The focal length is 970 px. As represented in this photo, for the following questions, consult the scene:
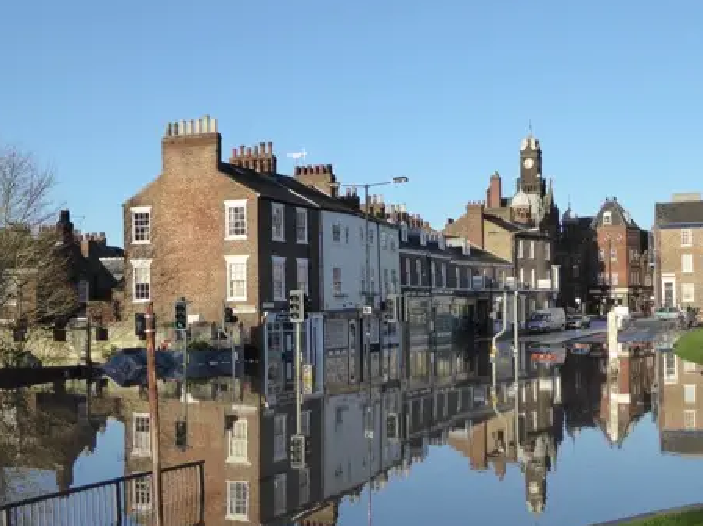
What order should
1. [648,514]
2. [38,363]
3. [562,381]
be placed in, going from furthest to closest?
[38,363]
[562,381]
[648,514]

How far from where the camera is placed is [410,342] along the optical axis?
74046 millimetres

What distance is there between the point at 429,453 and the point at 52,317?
33.8 m

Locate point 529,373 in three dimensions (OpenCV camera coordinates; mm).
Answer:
(7955, 4931, 43416)

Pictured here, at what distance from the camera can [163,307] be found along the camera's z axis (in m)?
52.0

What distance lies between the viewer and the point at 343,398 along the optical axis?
1298 inches

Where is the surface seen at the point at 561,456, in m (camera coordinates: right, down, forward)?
(4.48, 4.13, 20.75)

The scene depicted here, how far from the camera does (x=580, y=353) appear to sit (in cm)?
5878

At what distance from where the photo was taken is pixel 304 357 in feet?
172

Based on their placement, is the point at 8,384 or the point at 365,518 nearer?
the point at 365,518

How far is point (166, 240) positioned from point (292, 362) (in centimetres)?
956

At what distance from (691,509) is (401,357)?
44.7 metres

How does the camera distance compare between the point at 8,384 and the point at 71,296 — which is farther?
the point at 71,296

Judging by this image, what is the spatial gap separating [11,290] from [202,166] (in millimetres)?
12049

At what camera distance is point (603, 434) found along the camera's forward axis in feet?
79.6

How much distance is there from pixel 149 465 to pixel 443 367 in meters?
32.0

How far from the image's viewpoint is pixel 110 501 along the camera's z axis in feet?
50.8

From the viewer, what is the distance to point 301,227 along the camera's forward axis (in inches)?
2179

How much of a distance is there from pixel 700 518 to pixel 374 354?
49072 millimetres

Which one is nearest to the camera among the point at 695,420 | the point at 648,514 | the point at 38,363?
the point at 648,514

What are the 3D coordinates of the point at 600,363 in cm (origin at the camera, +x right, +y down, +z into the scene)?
(1250, 508, 4904)

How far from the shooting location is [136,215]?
174ft

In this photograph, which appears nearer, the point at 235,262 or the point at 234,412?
the point at 234,412
